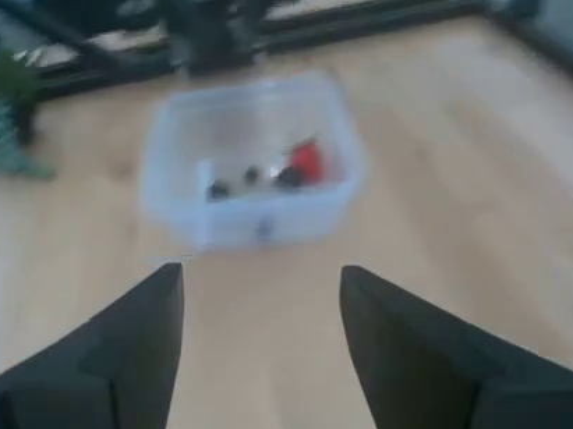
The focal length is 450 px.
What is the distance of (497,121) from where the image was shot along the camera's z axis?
19.40 inches

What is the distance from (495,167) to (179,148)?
293mm

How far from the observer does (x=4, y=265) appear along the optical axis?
368 millimetres

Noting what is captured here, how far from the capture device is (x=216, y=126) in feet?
1.477

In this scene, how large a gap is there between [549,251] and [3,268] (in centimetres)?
44.5

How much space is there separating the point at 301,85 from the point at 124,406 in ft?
1.365

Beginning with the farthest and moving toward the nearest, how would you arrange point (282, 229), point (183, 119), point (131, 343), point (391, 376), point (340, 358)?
point (183, 119), point (282, 229), point (340, 358), point (391, 376), point (131, 343)

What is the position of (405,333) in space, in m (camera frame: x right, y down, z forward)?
(0.020, 0.021, 0.081)

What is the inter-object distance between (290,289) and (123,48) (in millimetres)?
455

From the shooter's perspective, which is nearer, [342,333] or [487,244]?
[342,333]

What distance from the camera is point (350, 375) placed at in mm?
299

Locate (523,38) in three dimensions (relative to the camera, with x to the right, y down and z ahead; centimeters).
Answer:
(29.5, -22.2, 60.9)

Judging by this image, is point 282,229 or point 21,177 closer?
point 282,229

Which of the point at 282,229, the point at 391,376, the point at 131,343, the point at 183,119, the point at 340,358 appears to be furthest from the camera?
the point at 183,119

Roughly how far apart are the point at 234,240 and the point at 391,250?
4.93 inches

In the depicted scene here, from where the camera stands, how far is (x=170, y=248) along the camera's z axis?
377mm

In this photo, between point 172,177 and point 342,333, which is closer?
point 342,333

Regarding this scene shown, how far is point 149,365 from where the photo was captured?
68mm

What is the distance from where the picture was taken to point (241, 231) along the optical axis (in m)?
0.360

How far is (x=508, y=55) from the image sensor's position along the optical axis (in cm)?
59.5

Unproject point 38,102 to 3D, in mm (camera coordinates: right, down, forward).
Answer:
(-334, -152, 568)

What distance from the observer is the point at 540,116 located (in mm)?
495

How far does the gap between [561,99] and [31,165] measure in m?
0.570
